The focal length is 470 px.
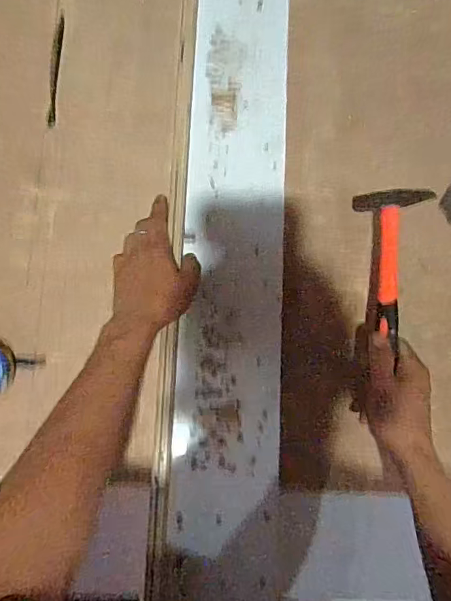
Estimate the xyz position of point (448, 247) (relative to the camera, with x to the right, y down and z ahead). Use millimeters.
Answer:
(291, -72, 621)

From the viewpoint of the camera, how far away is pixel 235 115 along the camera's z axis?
58.7 cm

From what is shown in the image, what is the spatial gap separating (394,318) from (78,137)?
1.467ft

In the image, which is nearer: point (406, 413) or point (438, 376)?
point (406, 413)

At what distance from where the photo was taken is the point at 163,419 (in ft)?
1.701

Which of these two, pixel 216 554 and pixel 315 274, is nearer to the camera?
pixel 216 554

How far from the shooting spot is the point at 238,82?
1.939ft

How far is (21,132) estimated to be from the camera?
0.575 m

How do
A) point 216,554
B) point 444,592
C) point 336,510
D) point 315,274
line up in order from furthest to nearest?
1. point 336,510
2. point 315,274
3. point 216,554
4. point 444,592

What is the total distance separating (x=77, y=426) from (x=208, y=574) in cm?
26.6

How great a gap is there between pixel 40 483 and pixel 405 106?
2.059 feet

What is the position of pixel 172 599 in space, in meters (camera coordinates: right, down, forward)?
(-0.056, 0.309, 0.515)

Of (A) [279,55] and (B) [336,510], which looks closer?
(A) [279,55]

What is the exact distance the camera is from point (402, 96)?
2.115 ft

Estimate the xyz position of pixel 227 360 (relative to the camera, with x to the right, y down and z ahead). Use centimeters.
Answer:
(0.1, 6.9, 56.4)

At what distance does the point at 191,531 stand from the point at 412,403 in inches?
10.82

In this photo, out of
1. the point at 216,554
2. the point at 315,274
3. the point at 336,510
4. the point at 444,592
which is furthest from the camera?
the point at 336,510

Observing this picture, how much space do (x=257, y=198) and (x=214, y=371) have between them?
0.217m

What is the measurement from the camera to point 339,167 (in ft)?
2.038

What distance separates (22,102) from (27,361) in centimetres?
32.6

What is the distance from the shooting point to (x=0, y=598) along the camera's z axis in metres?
0.297

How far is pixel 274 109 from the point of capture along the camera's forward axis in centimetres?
59.0

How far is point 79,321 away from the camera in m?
0.567
